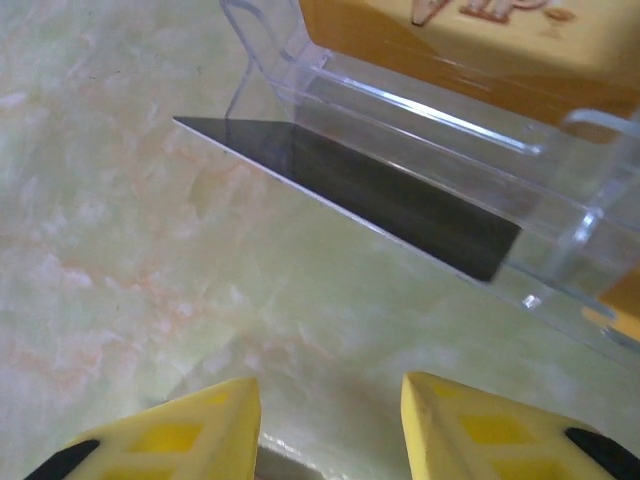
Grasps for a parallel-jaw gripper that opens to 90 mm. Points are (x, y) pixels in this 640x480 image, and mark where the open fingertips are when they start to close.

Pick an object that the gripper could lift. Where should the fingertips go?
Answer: [[284, 222], [333, 134]]

